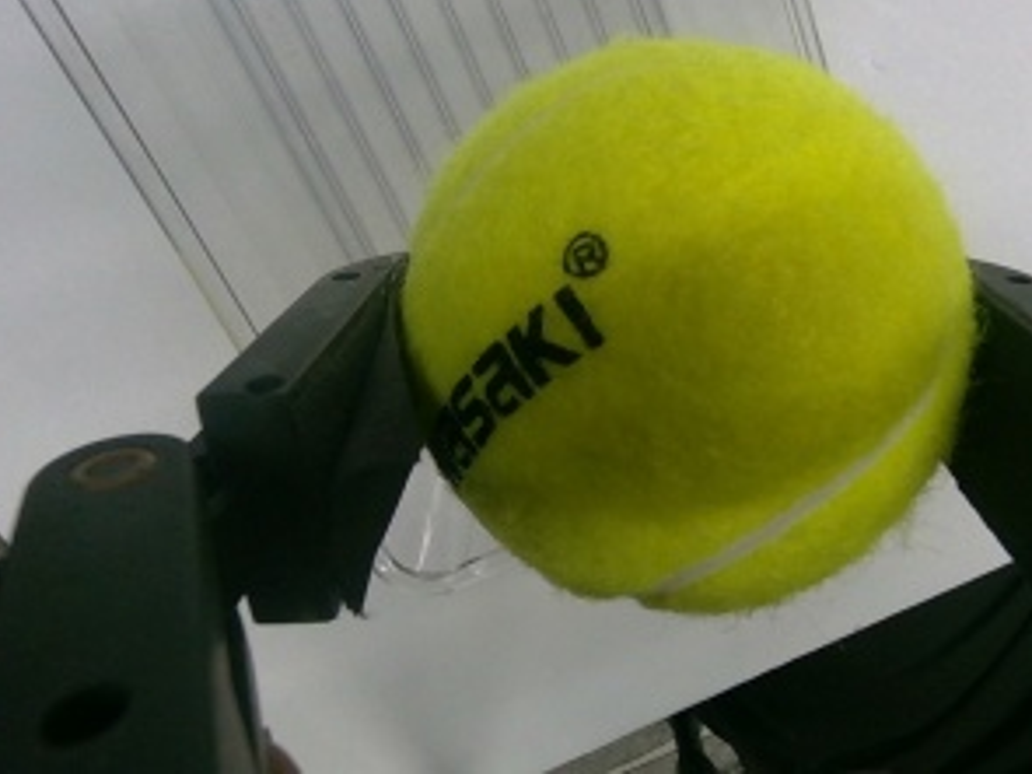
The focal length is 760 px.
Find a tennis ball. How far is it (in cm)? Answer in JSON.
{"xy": [683, 299], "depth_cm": 7.6}
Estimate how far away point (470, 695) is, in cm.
22.5
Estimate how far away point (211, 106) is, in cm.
16.5
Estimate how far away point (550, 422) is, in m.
0.082
